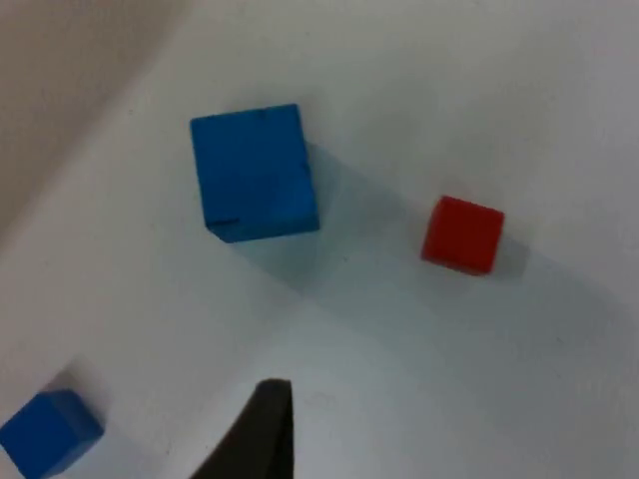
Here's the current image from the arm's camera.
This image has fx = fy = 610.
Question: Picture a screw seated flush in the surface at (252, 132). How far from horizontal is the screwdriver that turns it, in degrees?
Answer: 89

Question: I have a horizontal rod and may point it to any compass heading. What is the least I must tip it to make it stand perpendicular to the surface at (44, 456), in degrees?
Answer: 87

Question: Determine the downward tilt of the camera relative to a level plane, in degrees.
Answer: 80

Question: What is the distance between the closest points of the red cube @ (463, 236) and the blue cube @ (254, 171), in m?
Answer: 0.05

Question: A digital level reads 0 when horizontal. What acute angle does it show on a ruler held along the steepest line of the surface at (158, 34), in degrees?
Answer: 0

